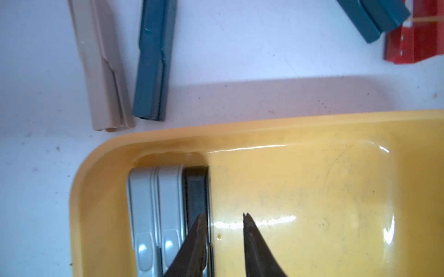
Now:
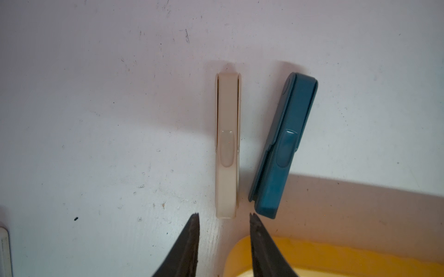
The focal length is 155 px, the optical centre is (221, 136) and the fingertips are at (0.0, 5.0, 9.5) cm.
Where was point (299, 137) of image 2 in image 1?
[162, 35]
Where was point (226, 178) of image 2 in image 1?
[94, 87]
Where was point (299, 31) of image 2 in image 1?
out of view
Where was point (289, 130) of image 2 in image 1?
[148, 27]
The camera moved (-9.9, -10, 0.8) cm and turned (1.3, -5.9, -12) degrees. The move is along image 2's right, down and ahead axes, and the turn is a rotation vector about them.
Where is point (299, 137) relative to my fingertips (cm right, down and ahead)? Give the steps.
Match in image 1: (162, 35)
Lens distortion: small
With the camera's turn undone = (162, 35) rotated by (-1.3, 5.9, 12) degrees = (201, 34)
Parallax in y = 34 − 137 = -103 px
Pixels from centre = 34 − 136 = -102 px
Depth = (focal length × move down − pixels from centre × move ahead) / parallax = (155 × (-10) − (-102) × 0.8) / (-103) = (-1550 − (-81.6)) / (-103) = -1468.4 / (-103) = 14.3 cm
Right of the camera = (x − centre x) × depth / focal length = (299 − 221) × 14.3 / 155 = 7.2 cm
Down from the camera = (y − centre y) × depth / focal length = (137 − 136) × 14.3 / 155 = 0.1 cm
From the fingertips = (right, down, depth) − fingertips = (7.2, 0.1, 14.3) − (0.0, 5.0, 9.5) = (7.2, -4.9, 4.8) cm
Between the fingers? no
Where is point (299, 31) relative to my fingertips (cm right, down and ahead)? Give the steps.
Match in image 1: out of view, so can't triangulate
Estimated depth ≈ 18.2 cm
Right of the camera ≈ 9.1 cm
Down from the camera ≈ -11.6 cm
From the fingertips = (right, down, depth) − fingertips = (9.1, -11.6, 18.2) − (0.0, 5.0, 9.5) = (9.1, -16.6, 8.7) cm
Between the fingers? no
